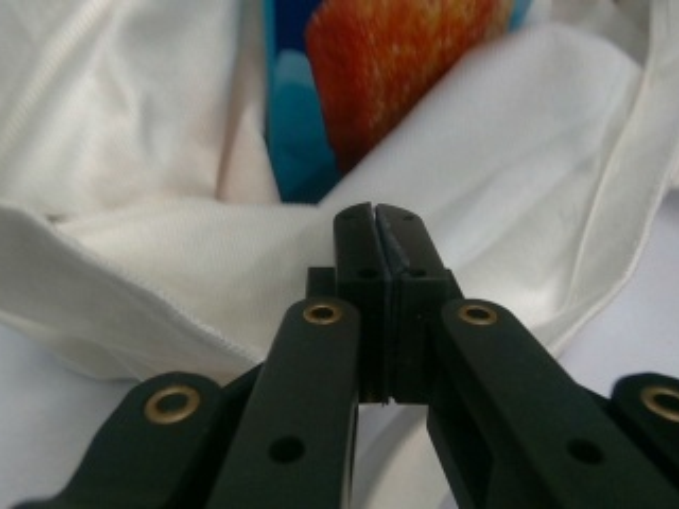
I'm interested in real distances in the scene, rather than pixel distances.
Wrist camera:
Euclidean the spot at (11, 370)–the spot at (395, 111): 150 millimeters
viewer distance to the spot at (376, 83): 134 millimeters
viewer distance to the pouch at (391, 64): 131 millimeters
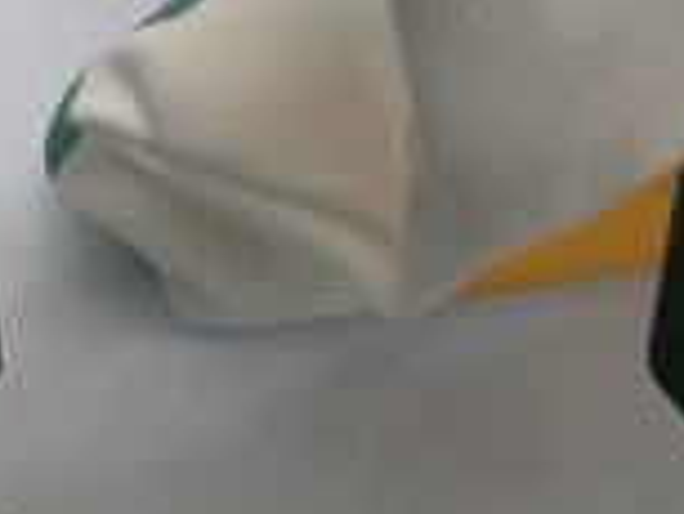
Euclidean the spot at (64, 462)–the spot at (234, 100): 78 millimeters
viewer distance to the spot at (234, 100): 166 millimeters
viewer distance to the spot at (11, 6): 260 millimeters
